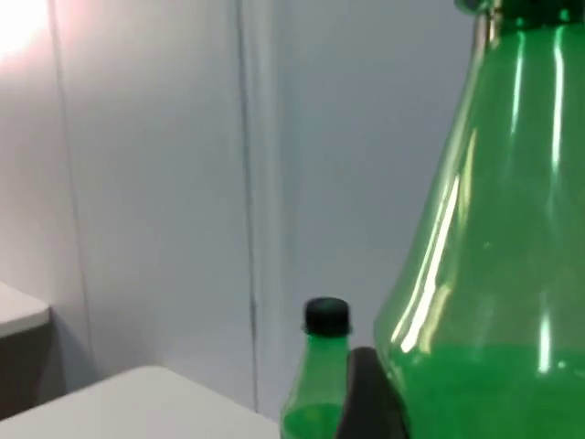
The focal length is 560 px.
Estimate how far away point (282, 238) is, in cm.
57.6
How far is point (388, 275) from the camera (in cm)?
49.5
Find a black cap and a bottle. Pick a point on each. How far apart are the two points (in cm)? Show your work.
Black cap: pixel (325, 313), depth ≈ 33.0 cm
Bottle: pixel (312, 412), depth ≈ 33.4 cm
Gap in the image plane ≈ 6.0 cm
Depth gap = 33.4 - 33.0 = 0.4 cm
Straight-line distance = √(gap in the image plane² + depth gap²) = √(6.0² + 0.4²) = 6.0 cm
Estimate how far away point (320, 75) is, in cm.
50.2
